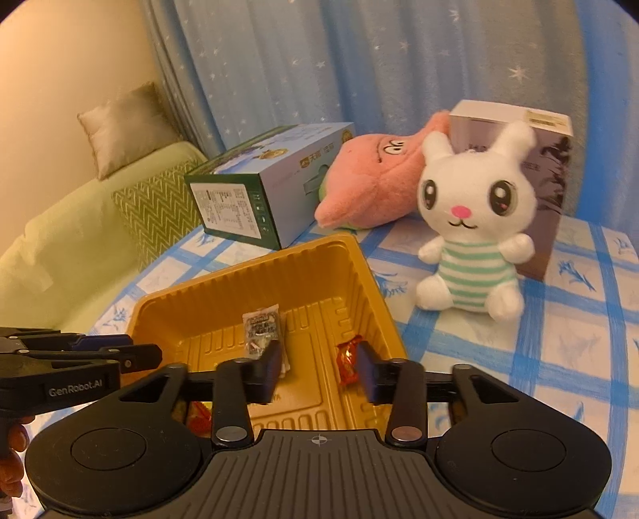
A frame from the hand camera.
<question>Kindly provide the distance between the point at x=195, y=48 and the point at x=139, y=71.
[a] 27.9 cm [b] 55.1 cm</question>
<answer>b</answer>
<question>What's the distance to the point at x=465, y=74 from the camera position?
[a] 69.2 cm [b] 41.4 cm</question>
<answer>b</answer>
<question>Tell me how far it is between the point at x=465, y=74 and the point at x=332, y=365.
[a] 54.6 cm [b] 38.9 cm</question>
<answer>a</answer>
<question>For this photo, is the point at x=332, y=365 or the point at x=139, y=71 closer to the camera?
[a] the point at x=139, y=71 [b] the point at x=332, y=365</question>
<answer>b</answer>
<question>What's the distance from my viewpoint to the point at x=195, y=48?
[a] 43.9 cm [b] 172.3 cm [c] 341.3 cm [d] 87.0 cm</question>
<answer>d</answer>
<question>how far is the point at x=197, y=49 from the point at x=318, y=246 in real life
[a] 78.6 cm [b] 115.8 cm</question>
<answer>b</answer>
